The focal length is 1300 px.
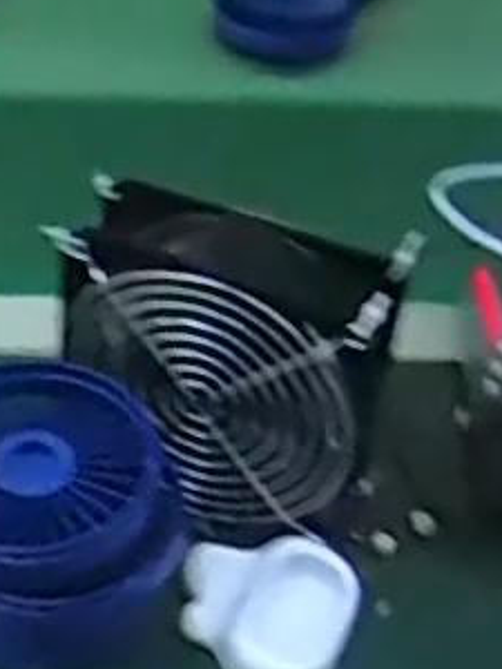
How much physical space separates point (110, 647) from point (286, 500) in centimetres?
8.4

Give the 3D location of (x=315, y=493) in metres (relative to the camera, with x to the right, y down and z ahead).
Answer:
(0.023, 0.058, 0.487)

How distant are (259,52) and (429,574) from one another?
0.371 m

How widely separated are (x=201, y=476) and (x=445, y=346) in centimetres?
15.0

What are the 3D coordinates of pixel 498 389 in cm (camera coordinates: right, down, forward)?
(9.7, 2.1, 52.8)

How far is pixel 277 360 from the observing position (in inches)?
18.06

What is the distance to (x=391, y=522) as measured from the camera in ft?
1.718

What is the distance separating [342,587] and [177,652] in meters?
0.066

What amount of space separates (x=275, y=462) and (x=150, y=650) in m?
0.081

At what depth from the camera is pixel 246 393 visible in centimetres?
47.1

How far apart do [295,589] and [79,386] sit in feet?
0.355

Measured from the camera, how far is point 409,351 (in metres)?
0.608

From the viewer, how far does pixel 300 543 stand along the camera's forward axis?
498 millimetres

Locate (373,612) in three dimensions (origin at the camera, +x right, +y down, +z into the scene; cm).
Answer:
(4.4, 10.2, 49.4)

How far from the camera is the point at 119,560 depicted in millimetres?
435

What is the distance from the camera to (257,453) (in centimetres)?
48.6

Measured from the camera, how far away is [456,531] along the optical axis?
527 millimetres

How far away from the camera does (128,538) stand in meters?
0.438
